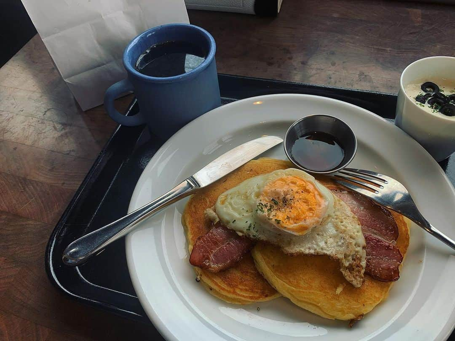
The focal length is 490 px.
What's the biggest dimension of the butter knife located at 166,199?
(1) 4.9 in
(2) 8.0 in
(3) 13.0 in
Answer:
2
Ignore everything else; how wide is the metal ramekin of syrup located at 319,144?
(1) 5.1 in
(2) 2.6 in
(3) 10.2 in
Answer:
2
teleop here, will the blue ceramic mug located at 168,91 fit between the pads at 2 in open?
(1) Yes
(2) No
Answer:
2
Does the golden pancake located at 323,279 fit in 8 in of space side to side?
(1) No
(2) Yes
Answer:
2
length the bacon strip located at 364,209 please
(1) 13.2 in
(2) 6.4 in
(3) 56.1 in
(4) 27.2 in
Answer:
2
Please tell me whether the blue ceramic mug located at 168,91 or the fried egg located at 295,219 is farther from the camera.
(1) the blue ceramic mug
(2) the fried egg
Answer:
1
At what distance from the camera does the golden pancake located at 323,279 appear?
(1) 14.7 in
(2) 9.6 in
Answer:
1
